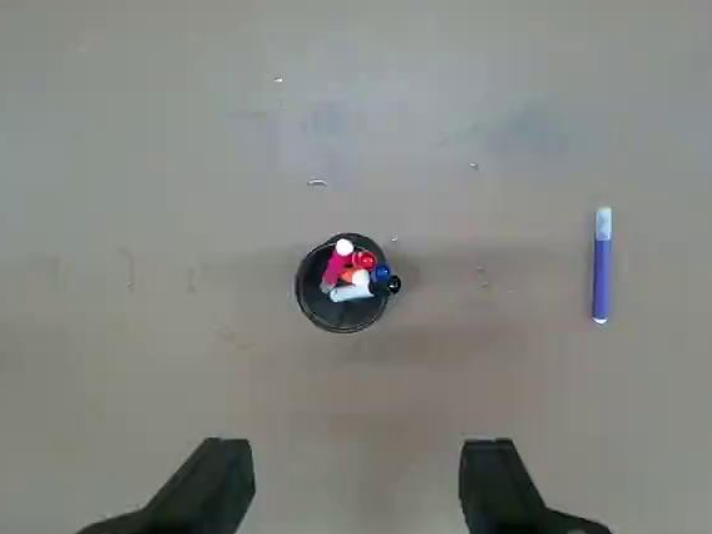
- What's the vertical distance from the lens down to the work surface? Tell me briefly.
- The lens's height over the work surface is 54.7 cm.
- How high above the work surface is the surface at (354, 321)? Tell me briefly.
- The surface at (354, 321) is 9.6 cm above the work surface.
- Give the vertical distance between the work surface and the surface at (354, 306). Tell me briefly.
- Relative to the work surface, the height of the surface at (354, 306) is 9.2 cm.
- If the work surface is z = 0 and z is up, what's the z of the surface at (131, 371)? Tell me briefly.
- Relative to the work surface, the height of the surface at (131, 371) is 0.0 cm.
